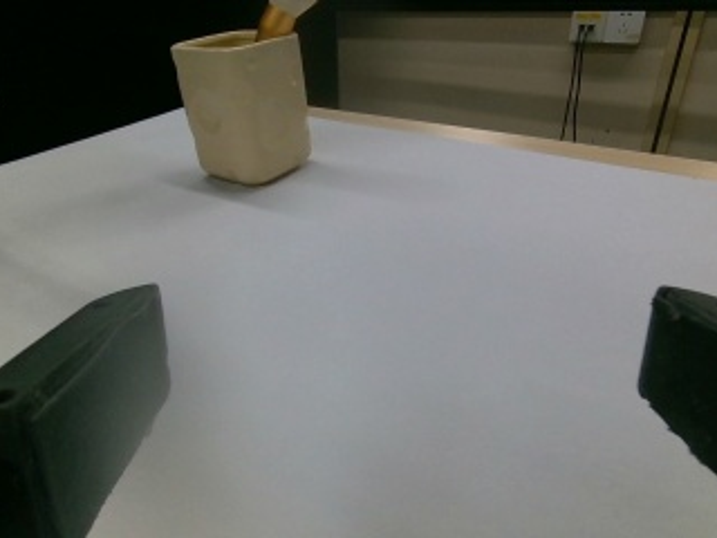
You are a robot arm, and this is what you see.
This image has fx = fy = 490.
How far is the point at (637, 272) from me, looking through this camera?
26.6 centimeters.

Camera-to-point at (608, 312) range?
23.9 centimeters.

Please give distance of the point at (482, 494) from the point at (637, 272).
16.7 centimeters.

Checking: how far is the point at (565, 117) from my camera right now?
140.3 centimeters.

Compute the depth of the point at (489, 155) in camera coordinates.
42.8 centimeters.

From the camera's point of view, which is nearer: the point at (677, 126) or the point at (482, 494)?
The point at (482, 494).

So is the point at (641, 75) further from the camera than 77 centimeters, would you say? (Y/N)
Y.

